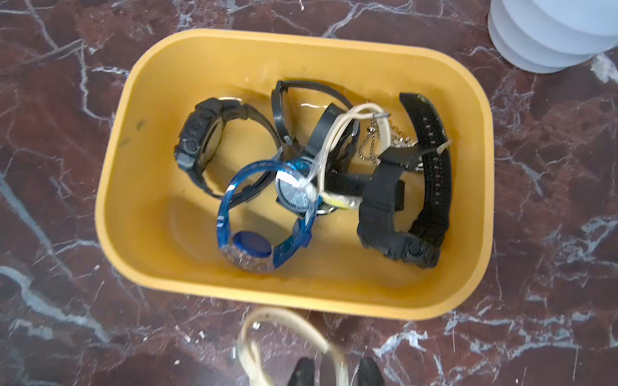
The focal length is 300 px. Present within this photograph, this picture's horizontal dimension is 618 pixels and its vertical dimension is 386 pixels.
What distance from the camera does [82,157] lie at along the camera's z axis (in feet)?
0.933

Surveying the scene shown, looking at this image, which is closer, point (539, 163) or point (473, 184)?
point (473, 184)

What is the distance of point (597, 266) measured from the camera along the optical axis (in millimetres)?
225

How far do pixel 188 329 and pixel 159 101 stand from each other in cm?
16.3

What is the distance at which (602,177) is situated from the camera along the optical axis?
237 millimetres

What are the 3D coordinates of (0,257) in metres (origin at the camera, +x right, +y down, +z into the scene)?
(-0.253, 0.050, 0.273)

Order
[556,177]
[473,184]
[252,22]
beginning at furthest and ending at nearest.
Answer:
[252,22] → [556,177] → [473,184]

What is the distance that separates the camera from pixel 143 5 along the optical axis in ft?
1.020

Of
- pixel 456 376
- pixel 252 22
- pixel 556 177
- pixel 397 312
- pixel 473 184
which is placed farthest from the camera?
pixel 252 22

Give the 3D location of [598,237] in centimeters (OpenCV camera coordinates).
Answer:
(23.5, 3.4, 22.8)

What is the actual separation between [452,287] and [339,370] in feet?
0.355

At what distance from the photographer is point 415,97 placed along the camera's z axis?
181mm

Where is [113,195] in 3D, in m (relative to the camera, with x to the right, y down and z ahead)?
(-0.125, 0.001, 0.208)

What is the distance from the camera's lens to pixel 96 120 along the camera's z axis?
291mm

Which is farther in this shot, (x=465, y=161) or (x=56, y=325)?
(x=56, y=325)

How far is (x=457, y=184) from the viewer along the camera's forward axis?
0.722 ft

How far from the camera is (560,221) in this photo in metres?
0.234

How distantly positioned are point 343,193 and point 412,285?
8.7 cm

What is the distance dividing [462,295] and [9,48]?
0.438 meters

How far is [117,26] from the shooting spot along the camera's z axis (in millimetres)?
309

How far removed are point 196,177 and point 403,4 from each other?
0.238 meters

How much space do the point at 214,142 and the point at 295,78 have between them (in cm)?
7.8
